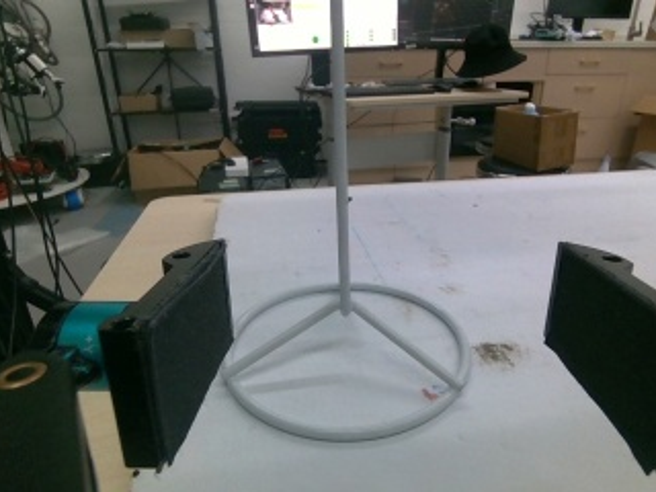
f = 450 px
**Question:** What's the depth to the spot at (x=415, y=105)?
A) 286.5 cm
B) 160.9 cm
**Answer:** B) 160.9 cm

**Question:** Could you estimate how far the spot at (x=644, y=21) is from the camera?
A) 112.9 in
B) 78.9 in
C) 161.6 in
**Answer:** A) 112.9 in

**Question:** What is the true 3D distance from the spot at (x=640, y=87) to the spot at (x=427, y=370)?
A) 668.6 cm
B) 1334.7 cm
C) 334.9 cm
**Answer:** C) 334.9 cm

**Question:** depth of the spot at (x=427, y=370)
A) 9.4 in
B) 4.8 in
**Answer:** A) 9.4 in

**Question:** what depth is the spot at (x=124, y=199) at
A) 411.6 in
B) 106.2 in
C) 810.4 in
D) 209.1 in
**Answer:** B) 106.2 in

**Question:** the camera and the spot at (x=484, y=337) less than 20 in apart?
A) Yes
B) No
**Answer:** A) Yes

